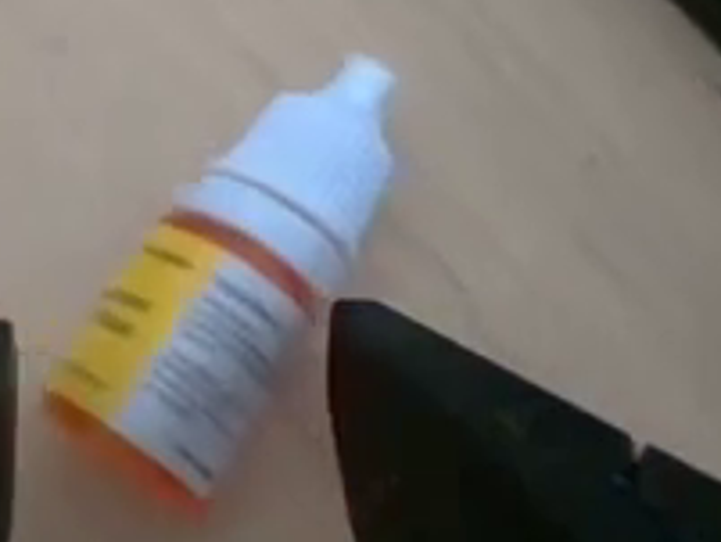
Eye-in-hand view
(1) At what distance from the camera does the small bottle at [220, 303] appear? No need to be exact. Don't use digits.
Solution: eleven centimetres
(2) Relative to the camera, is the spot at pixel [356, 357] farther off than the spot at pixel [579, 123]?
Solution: no
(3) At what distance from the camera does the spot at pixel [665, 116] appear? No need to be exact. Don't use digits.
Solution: thirteen centimetres
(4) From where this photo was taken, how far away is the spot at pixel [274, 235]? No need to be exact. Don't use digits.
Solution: eleven centimetres
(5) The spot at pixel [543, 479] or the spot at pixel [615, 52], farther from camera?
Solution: the spot at pixel [615, 52]
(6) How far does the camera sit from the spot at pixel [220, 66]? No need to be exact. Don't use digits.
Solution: thirteen centimetres
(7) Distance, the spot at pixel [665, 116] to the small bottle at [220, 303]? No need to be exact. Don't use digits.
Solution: five centimetres
